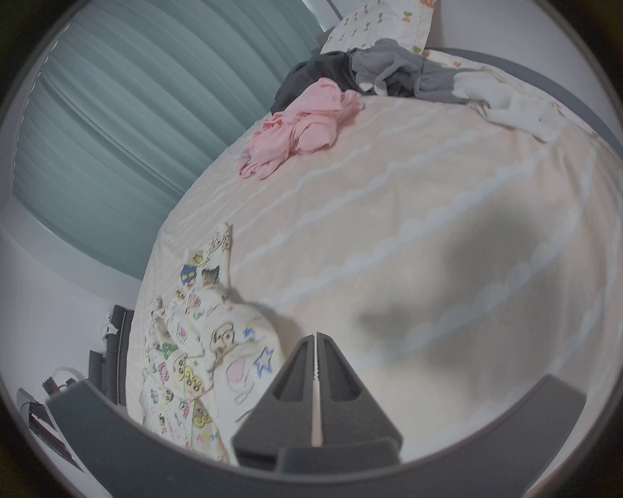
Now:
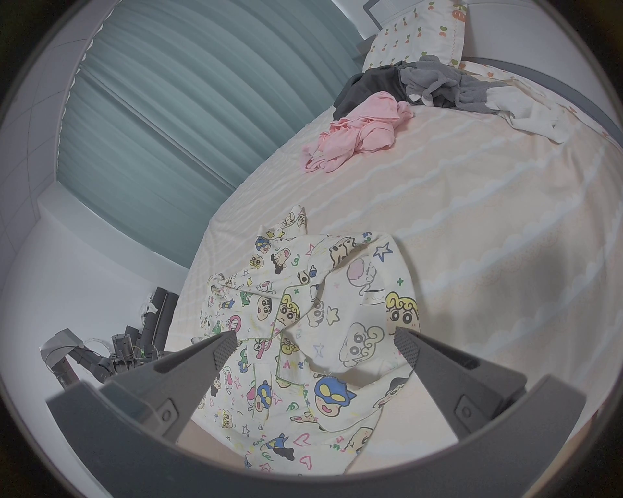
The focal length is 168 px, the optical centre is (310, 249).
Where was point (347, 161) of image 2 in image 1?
[282, 165]
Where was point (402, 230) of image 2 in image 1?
[331, 269]
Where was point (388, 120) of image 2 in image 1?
[330, 113]
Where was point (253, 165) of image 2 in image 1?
[202, 167]
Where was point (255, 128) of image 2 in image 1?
[204, 126]
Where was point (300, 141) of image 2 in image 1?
[246, 141]
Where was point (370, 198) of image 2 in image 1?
[297, 217]
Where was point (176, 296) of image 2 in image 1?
[132, 315]
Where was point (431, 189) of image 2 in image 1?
[376, 205]
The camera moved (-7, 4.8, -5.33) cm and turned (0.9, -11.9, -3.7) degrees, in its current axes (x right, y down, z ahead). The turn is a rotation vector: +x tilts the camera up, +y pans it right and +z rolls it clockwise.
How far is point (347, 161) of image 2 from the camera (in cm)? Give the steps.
Match in image 1: (282, 165)
Lens distortion: too large to triangulate
Depth: about 37.5 cm
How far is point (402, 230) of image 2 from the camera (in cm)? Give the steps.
Match in image 1: (331, 269)
Lens distortion: too large to triangulate
Depth: about 20.3 cm
